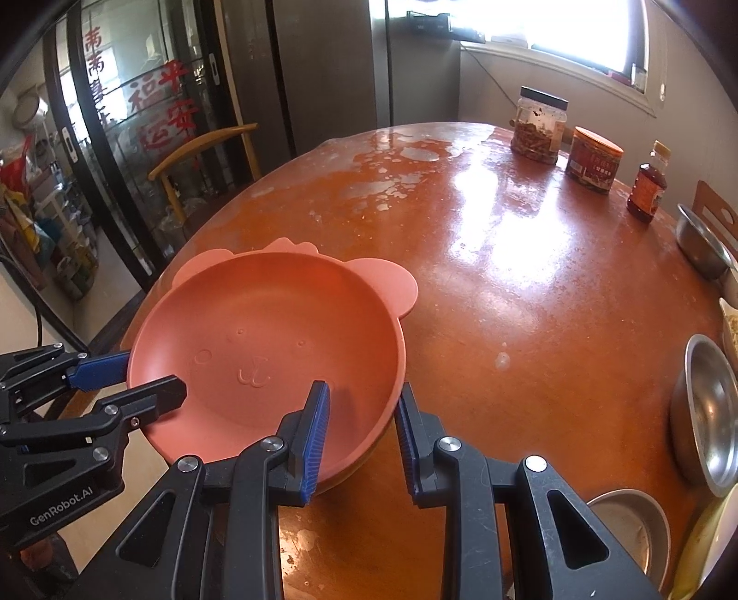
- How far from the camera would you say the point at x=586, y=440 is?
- roughly 12.6 cm
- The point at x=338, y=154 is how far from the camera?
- roughly 39.3 cm
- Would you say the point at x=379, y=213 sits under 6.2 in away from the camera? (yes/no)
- no
